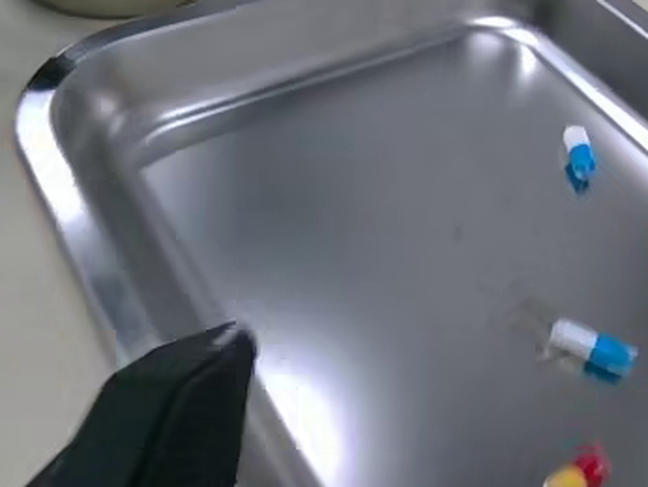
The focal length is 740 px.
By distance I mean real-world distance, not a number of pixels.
Pixel (248, 141) lies at a distance from pixel (263, 420) of about 0.11 m.
Along the camera's viewing axis, pixel (647, 362) is 0.19 m out.
Seen from the camera, pixel (248, 141) lies at a depth of 0.25 m.
From where the picture was taken, pixel (620, 330) is about 0.20 m away.
The camera is separated from pixel (263, 420) by 0.18 m.
The distance between the lens and pixel (94, 15) is 0.30 m.
